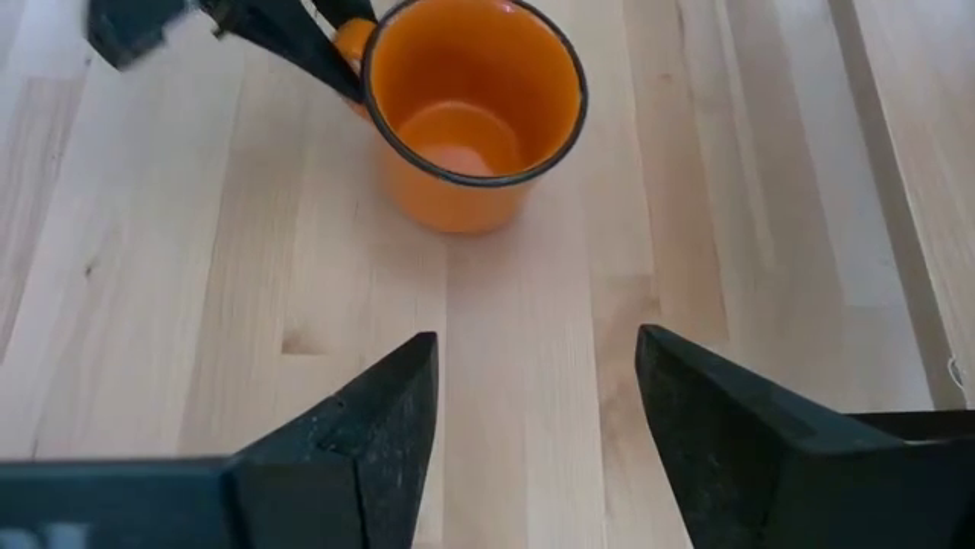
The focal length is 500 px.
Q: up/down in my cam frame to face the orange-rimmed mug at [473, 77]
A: up
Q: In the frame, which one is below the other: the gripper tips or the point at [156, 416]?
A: the point at [156, 416]
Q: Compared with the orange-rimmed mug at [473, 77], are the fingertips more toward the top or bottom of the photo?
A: bottom
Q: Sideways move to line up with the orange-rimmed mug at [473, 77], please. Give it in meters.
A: left 0.021 m
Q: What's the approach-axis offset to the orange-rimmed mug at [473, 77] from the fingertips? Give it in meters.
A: 0.228 m
